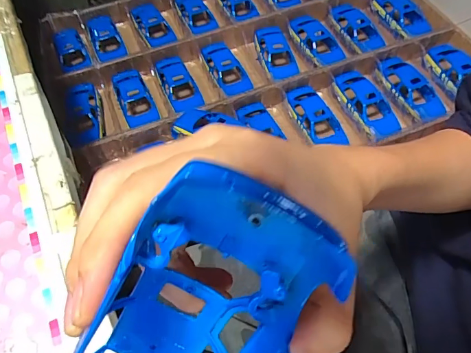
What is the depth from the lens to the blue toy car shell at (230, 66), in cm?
62.3
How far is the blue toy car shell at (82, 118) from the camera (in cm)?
58.3
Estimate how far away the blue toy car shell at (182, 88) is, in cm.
60.8
